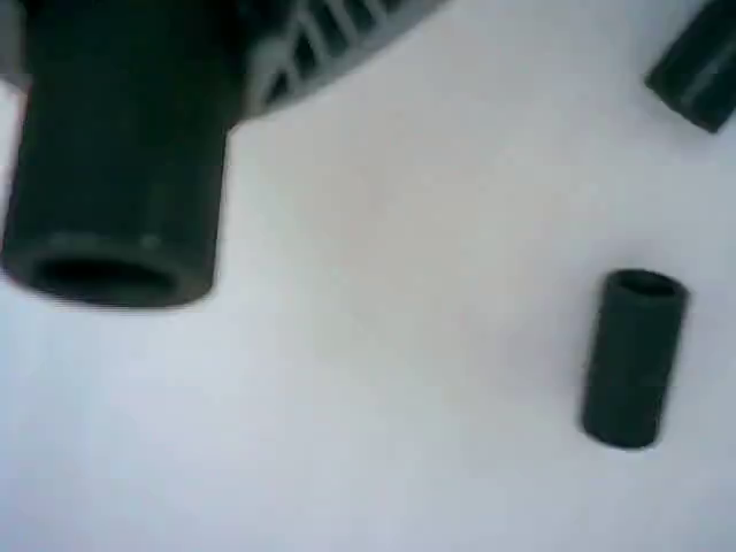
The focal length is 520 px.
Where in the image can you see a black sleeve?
(116, 148)

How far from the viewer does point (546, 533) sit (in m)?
0.20
